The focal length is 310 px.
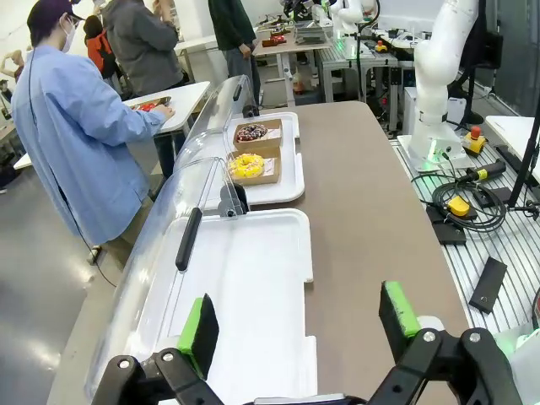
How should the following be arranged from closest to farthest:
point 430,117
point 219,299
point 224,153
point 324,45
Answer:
point 219,299 < point 224,153 < point 430,117 < point 324,45

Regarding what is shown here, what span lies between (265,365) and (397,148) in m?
0.896

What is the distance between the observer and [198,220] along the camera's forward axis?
37.2 centimetres

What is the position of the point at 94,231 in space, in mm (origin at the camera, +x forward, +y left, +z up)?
(844, 545, -77)

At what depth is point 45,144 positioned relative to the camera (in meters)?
0.652

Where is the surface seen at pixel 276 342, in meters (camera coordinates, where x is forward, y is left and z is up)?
(0.428, -0.011, -0.203)

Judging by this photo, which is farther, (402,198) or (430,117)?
(430,117)

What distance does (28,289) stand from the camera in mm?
1778

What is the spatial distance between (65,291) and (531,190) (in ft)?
8.439

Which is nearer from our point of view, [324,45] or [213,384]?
[213,384]

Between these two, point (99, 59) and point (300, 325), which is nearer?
point (300, 325)

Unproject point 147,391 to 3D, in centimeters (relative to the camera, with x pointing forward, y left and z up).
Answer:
(9.1, 4.4, -6.7)

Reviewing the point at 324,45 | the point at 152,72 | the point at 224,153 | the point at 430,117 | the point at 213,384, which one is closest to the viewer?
the point at 213,384

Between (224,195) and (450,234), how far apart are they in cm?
56.9

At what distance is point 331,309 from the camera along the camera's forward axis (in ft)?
1.528

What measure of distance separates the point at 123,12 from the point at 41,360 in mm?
2060

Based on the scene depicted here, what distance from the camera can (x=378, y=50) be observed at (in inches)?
85.45

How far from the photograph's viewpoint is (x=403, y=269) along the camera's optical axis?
49.6 centimetres

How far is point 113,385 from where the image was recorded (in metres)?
0.080

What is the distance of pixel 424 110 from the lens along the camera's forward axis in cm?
84.7

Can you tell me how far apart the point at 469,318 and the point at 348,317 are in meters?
0.323

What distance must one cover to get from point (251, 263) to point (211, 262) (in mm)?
78

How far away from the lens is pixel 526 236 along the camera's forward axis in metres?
0.641
